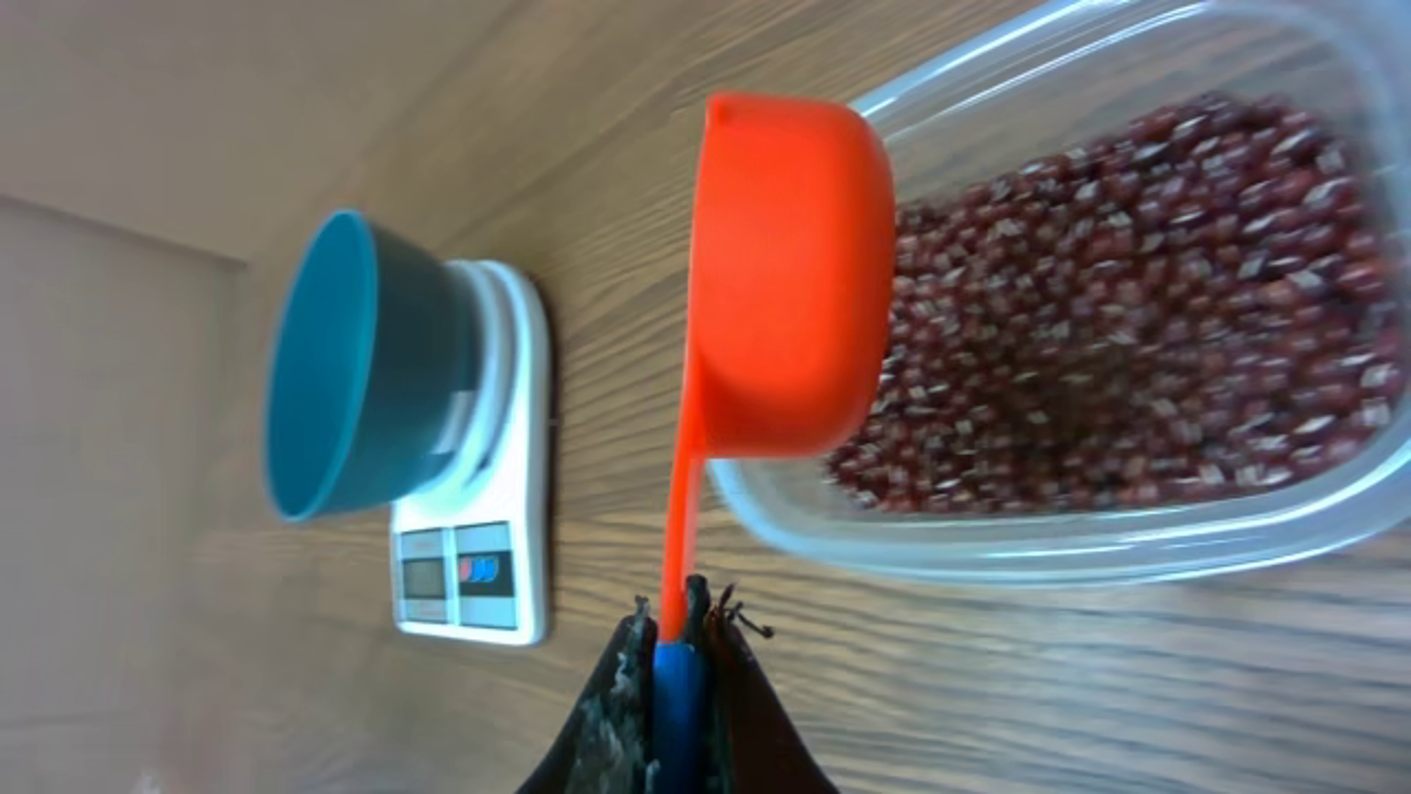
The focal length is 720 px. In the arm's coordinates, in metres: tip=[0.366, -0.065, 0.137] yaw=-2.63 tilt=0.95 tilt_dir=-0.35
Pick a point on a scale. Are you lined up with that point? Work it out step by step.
Scale: pixel (468, 539)
Going straight down, the gripper lands at: (1058, 610)
Error right in the image: about -0.303 m
Error up in the image: about 0.026 m
Image right, in the arm's axes = (cos(yaw), sin(yaw)) = (cos(-2.63), sin(-2.63)) = (-0.872, -0.490)
Image up, in the arm's axes = (-sin(yaw), cos(yaw)) = (0.490, -0.872)
Move = error right * image right + error up * image up = -0.303 * (-0.872, -0.490) + 0.026 * (0.490, -0.872) = (0.277, 0.126) m
Goal = tip + move = (0.366, -0.065) + (0.277, 0.126) = (0.643, 0.061) m
Distance to move = sqrt(0.277^2 + 0.126^2) = 0.304 m
Lined up (within 0.02 m)? 0.304 >= 0.02, so no
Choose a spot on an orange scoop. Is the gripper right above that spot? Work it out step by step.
Orange scoop: pixel (790, 239)
Going straight down, the gripper lands at: (1058, 610)
Error right in the image: about 0.015 m, ignoring height (the point only appears left of the landing spot because of the viewpoint)
Error up in the image: about 0.056 m
Image right, in the arm's axes = (cos(yaw), sin(yaw)) = (cos(-2.63), sin(-2.63)) = (-0.872, -0.490)
Image up, in the arm's axes = (-sin(yaw), cos(yaw)) = (0.490, -0.872)
Move = error right * image right + error up * image up = 0.015 * (-0.872, -0.490) + 0.056 * (0.490, -0.872) = (0.014, -0.056) m
Goal = tip + move = (0.366, -0.065) + (0.014, -0.056) = (0.380, -0.121) m
Distance to move = sqrt(0.014^2 + (-0.056)^2) = 0.058 m
Lined up (within 0.02 m)? 0.058 >= 0.02, so no
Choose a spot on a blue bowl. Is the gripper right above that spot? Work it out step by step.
Blue bowl: pixel (369, 373)
Going straight down, the gripper lands at: (1058, 610)
Error right in the image: about -0.250 m
Error up in the image: about 0.094 m
Image right, in the arm's axes = (cos(yaw), sin(yaw)) = (cos(-2.63), sin(-2.63)) = (-0.872, -0.490)
Image up, in the arm's axes = (-sin(yaw), cos(yaw)) = (0.490, -0.872)
Move = error right * image right + error up * image up = -0.250 * (-0.872, -0.490) + 0.094 * (0.490, -0.872) = (0.264, 0.041) m
Goal = tip + move = (0.366, -0.065) + (0.264, 0.041) = (0.630, -0.024) m
Distance to move = sqrt(0.264^2 + 0.041^2) = 0.267 m
Lined up (within 0.02 m)? 0.267 >= 0.02, so no
